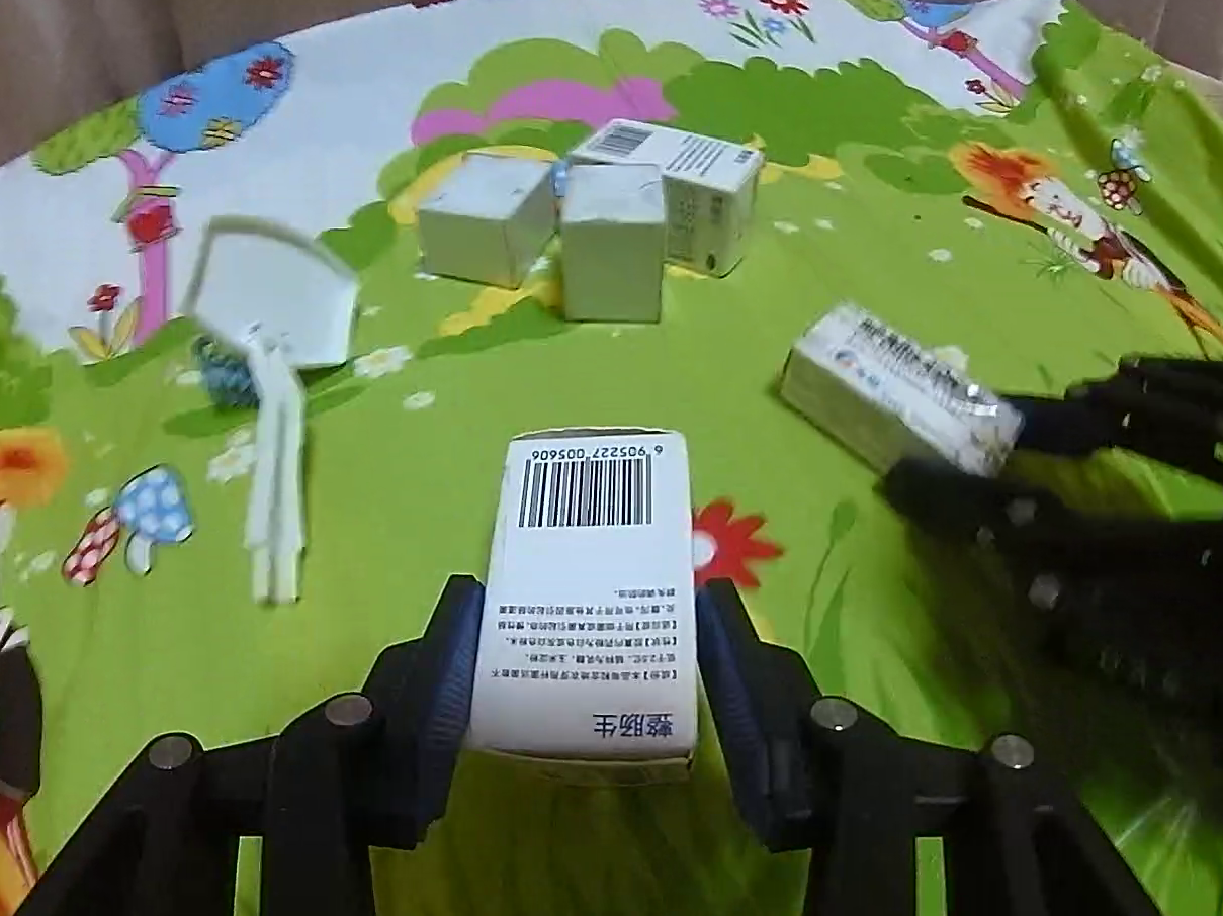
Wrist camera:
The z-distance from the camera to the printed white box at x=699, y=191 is 21.0 cm.
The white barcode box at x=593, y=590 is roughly 3.8 cm across.
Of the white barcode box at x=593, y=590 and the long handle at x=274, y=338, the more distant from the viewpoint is the long handle.
